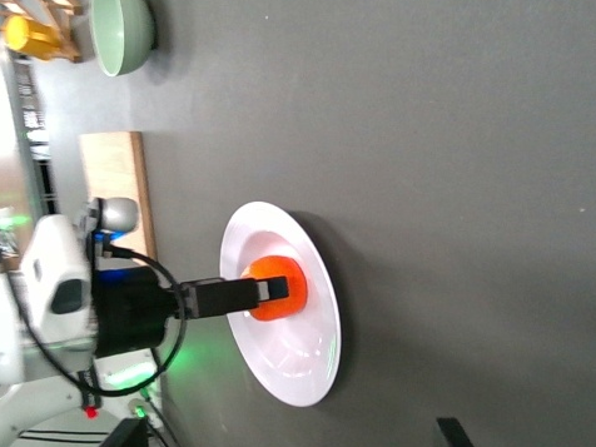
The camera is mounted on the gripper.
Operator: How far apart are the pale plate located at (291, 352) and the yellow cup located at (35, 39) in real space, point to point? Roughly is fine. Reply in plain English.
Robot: The Euclidean distance from the pale plate located at (291, 352) to the yellow cup located at (35, 39) measures 87 centimeters.
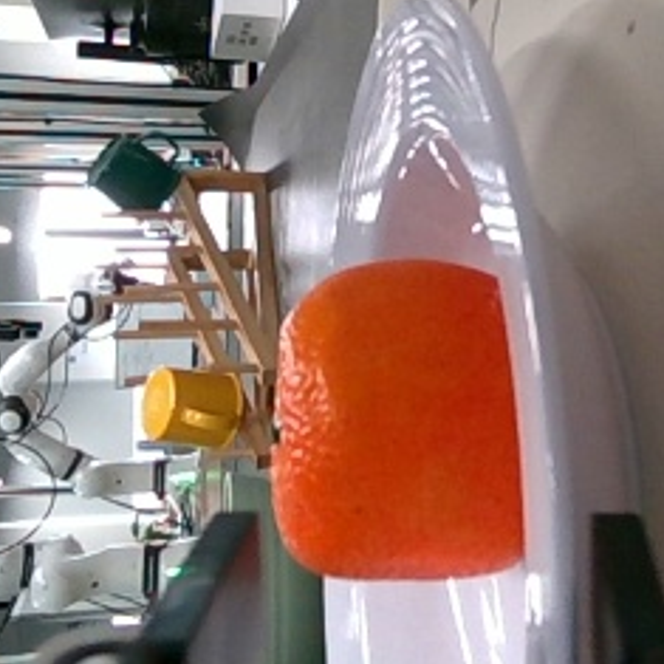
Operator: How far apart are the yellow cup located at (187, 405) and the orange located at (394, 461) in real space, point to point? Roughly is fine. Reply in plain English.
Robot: The Euclidean distance from the yellow cup located at (187, 405) to the orange located at (394, 461) measures 78 centimeters.
